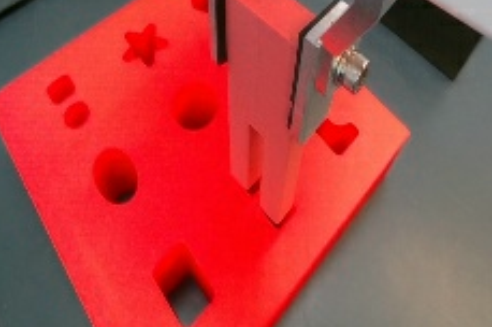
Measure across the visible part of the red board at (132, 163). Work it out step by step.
Actual size ≈ 23.5 cm
Edge pixels: (21, 80), (298, 287)
Size in the image = √((298 - 21)² + (287 - 80)²) = 346 px
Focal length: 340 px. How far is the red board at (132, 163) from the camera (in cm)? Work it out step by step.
Distance = focal length × actual size / size in the image = 340 × 23.5 / 346 = 23.1 cm
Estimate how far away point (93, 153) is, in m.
0.233
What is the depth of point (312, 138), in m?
0.245
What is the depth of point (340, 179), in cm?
23.2
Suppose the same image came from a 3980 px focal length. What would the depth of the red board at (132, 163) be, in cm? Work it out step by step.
Distance = focal length × actual size / size in the image = 3980 × 23.5 / 346 = 270.3 cm
